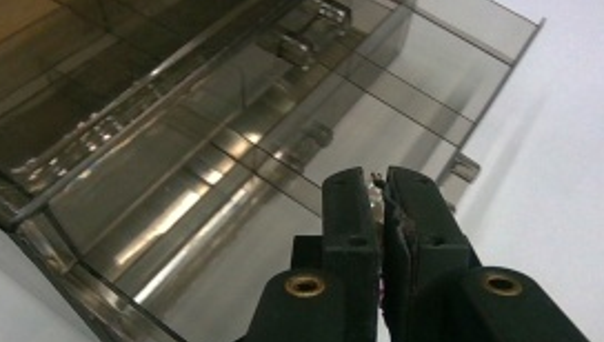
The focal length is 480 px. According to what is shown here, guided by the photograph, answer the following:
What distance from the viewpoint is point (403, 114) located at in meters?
0.277

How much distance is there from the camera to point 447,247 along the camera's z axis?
0.076 meters

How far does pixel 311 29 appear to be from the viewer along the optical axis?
6.93 inches

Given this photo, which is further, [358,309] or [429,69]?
[429,69]

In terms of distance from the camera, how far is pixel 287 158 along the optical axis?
0.754 feet

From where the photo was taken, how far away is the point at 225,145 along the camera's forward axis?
0.571 feet

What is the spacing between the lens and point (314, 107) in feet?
0.741

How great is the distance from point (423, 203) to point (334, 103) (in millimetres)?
162

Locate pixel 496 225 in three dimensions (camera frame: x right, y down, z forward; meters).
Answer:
(0.098, 0.028, 0.238)

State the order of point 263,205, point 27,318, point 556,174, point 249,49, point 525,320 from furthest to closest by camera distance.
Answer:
1. point 556,174
2. point 263,205
3. point 27,318
4. point 249,49
5. point 525,320

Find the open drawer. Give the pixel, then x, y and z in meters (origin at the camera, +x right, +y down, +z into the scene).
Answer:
(380, 94), at (0.047, -0.045, 0.285)

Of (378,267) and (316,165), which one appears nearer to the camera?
(378,267)

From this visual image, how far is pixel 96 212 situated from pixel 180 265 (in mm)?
89

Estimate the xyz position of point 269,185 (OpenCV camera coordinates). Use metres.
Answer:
(-0.015, 0.007, 0.239)

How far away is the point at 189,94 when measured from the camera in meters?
0.140

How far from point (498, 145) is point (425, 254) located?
0.216m

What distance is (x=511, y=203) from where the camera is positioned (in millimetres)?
246
